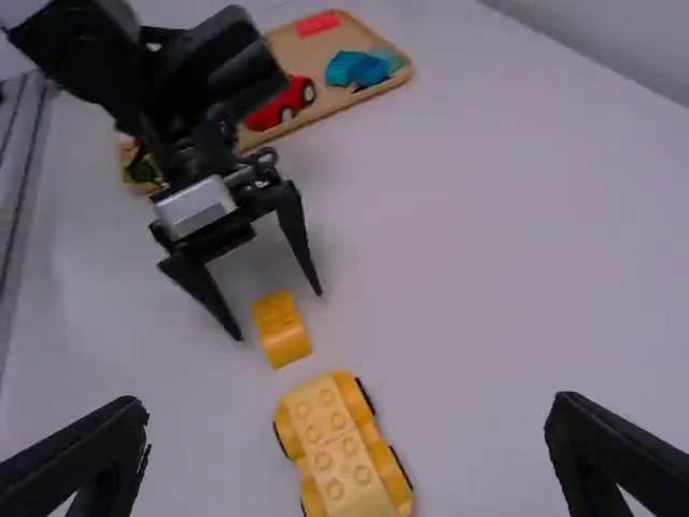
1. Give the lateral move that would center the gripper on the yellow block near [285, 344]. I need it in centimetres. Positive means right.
-4.5
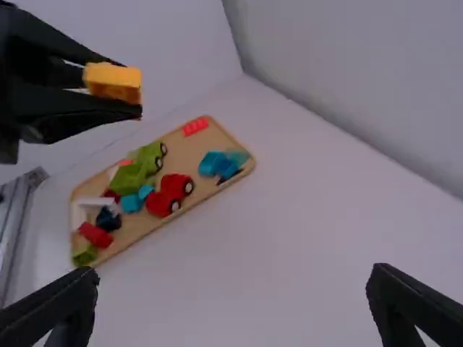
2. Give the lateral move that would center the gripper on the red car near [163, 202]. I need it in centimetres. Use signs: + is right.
-12.5
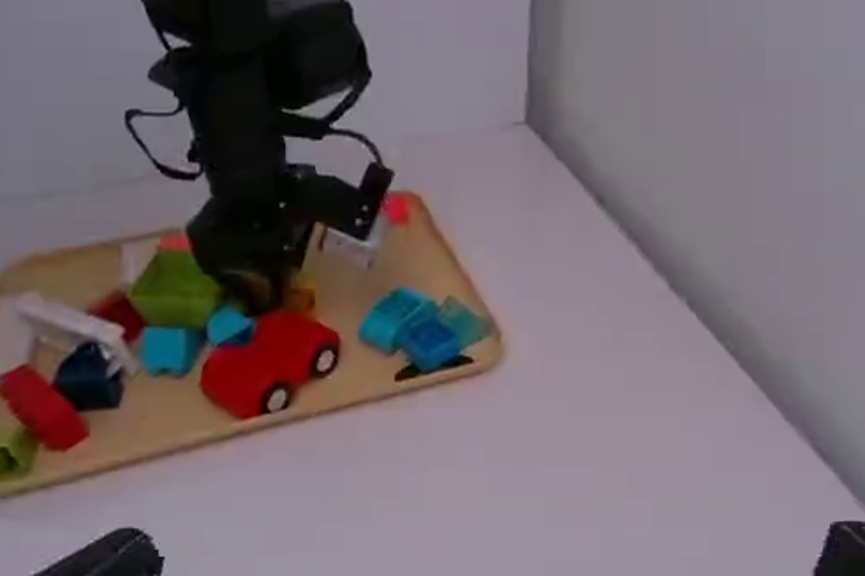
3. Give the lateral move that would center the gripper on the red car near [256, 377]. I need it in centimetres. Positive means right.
-16.0
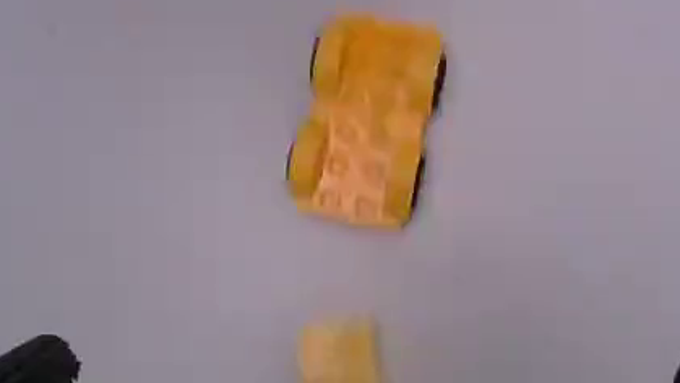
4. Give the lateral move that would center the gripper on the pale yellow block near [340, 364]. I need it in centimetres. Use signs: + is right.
-1.7
